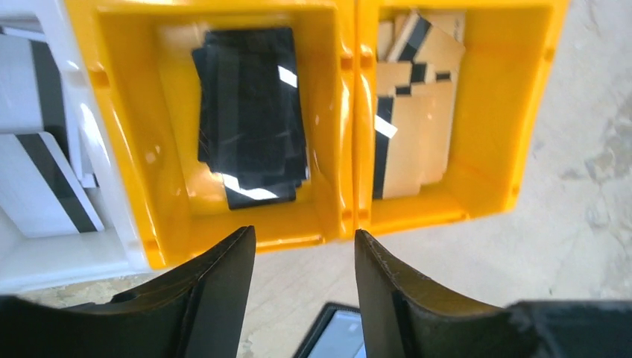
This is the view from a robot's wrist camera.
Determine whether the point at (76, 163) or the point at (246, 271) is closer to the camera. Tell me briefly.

I'd say the point at (246, 271).

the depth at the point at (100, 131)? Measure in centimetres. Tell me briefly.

Estimated at 14.6cm.

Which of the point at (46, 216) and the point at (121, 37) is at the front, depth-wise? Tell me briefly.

Should be the point at (121, 37).

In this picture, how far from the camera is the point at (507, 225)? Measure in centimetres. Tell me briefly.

The camera is 34.6cm from the point at (507, 225).

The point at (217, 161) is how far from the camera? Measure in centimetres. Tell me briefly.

I'd estimate 22.8cm.

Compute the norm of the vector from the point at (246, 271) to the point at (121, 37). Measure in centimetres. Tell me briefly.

I'd say 12.3cm.

